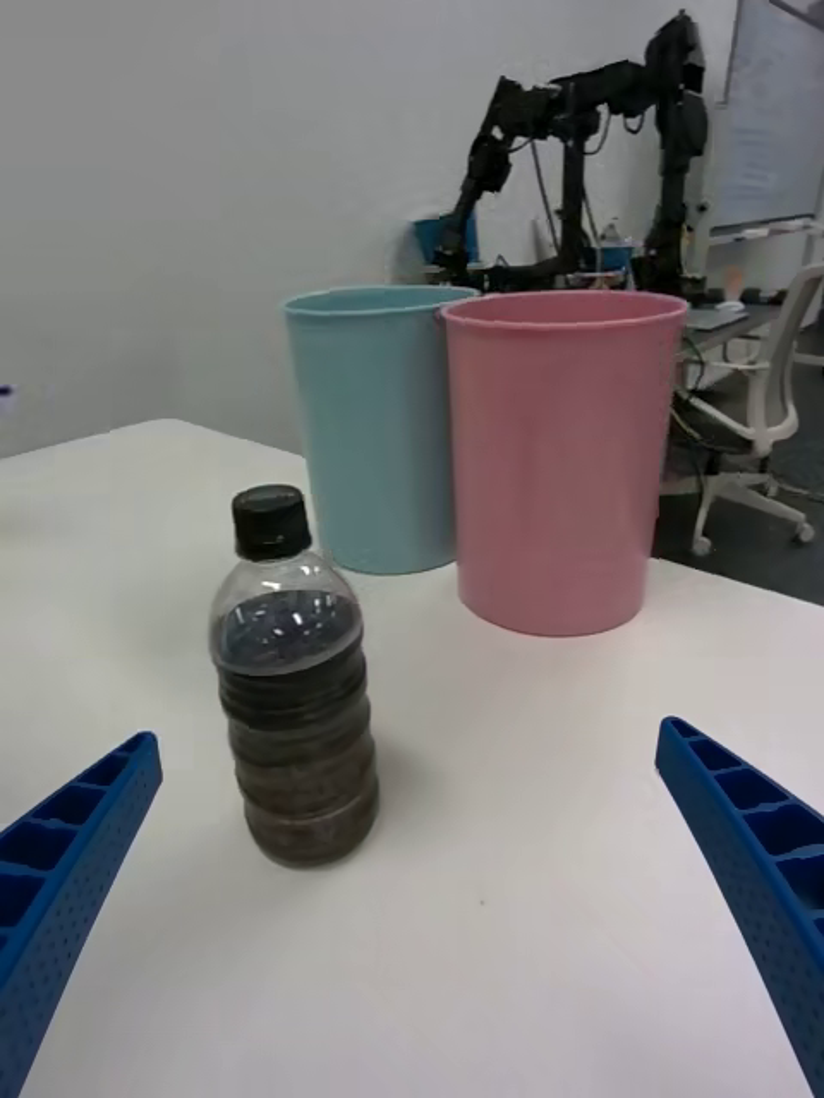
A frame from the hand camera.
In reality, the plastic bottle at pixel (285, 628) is 64 mm wide.
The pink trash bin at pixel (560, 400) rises 218 mm from the table.
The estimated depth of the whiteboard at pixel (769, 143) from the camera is 3294 mm.
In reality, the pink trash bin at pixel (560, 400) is 139 mm wide.
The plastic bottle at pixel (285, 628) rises 182 mm from the table.
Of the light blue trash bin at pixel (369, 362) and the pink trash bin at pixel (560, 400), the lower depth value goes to the pink trash bin.
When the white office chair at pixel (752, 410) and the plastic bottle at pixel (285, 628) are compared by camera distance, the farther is the white office chair.
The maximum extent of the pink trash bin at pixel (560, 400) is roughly 265 mm.
